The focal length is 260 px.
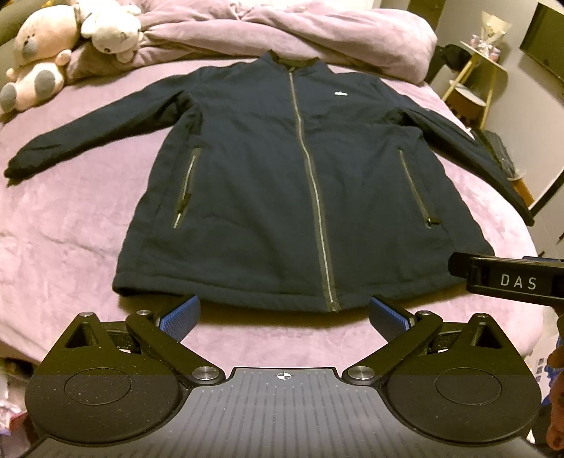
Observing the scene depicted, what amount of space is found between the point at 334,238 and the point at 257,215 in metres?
0.10

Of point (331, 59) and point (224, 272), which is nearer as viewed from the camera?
point (224, 272)

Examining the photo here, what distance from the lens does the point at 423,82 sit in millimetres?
772

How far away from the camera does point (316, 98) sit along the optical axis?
524 millimetres

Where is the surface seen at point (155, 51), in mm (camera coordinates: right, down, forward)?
(-406, -583, 620)

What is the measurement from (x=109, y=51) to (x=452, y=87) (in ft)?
7.29

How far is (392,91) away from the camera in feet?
1.90

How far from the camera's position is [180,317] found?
0.346 feet

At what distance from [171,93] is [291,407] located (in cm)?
56.0

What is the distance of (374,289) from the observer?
0.28 m

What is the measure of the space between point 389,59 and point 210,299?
84.8 cm

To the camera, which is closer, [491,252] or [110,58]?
[491,252]

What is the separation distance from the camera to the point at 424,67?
0.67m

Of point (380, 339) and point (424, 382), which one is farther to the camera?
point (380, 339)

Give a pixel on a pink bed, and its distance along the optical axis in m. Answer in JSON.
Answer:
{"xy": [71, 229], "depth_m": 0.293}

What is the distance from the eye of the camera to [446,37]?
1822 millimetres

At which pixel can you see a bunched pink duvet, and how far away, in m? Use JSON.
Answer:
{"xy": [300, 31], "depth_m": 0.639}

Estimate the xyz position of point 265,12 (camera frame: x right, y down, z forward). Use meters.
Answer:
(-0.053, -0.713, 0.626)

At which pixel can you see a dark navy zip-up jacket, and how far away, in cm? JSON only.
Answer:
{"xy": [282, 183], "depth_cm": 35.1}

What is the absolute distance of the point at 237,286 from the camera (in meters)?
0.26
